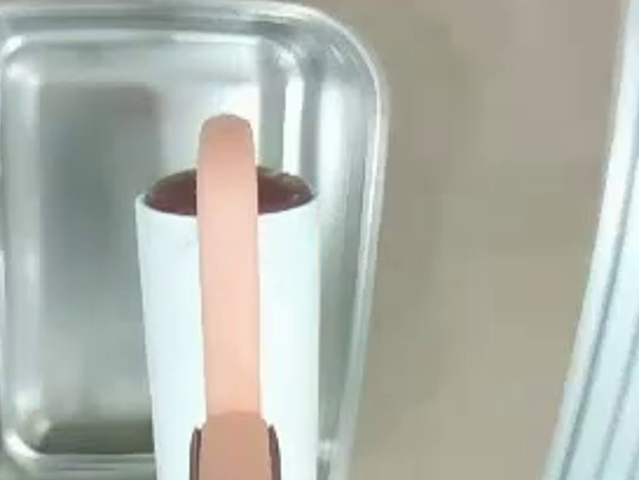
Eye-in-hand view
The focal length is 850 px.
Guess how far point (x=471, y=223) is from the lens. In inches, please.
12.5 in
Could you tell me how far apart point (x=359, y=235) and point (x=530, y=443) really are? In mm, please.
158 mm
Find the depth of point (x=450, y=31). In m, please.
0.295 m
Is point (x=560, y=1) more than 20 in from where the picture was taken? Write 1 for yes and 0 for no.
0
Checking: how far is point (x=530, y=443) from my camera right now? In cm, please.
35.4 cm
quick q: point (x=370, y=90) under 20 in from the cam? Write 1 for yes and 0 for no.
1
